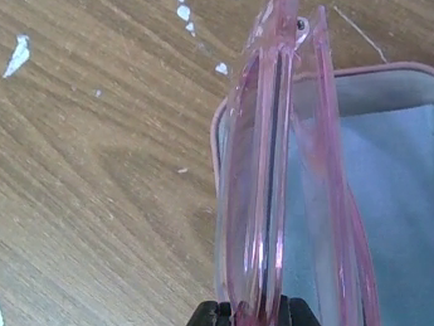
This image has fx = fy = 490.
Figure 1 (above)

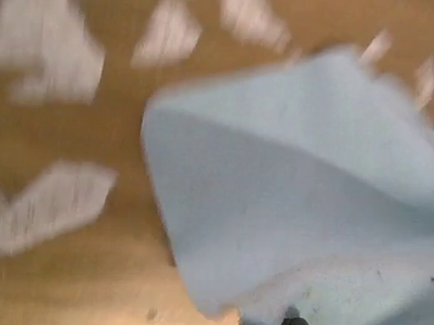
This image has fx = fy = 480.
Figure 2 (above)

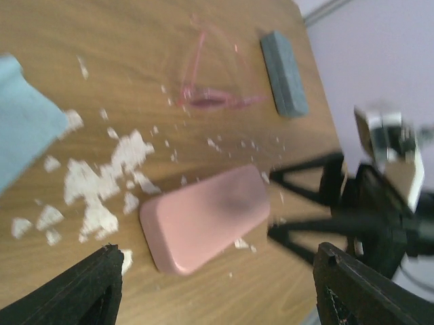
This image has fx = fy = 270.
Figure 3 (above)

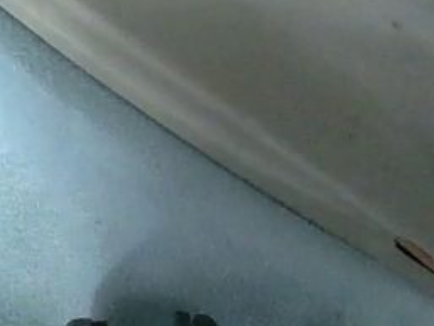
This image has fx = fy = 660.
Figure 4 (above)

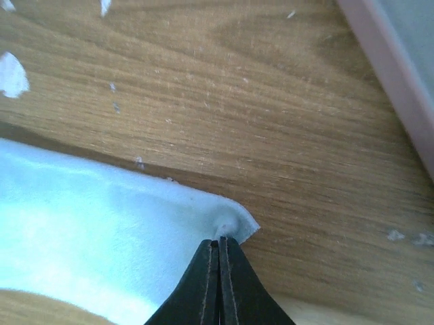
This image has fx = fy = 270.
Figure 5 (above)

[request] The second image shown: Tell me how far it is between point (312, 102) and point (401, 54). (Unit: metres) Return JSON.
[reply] {"value_m": 0.037}
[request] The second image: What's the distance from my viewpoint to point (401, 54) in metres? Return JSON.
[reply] {"value_m": 0.153}
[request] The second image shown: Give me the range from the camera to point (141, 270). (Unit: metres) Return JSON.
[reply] {"value_m": 0.134}
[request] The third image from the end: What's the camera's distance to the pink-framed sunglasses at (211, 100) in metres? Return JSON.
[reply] {"value_m": 0.344}
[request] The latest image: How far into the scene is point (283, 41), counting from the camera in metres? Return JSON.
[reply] {"value_m": 0.093}
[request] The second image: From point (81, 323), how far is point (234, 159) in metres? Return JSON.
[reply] {"value_m": 0.061}
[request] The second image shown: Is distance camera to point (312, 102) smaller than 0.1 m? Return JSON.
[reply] {"value": false}
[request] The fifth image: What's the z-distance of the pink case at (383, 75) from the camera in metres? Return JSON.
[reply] {"value_m": 0.084}
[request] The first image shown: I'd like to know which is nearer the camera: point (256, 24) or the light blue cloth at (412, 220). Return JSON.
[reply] {"value": "light blue cloth at (412, 220)"}
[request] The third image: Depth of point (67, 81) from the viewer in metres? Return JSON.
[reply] {"value_m": 0.215}
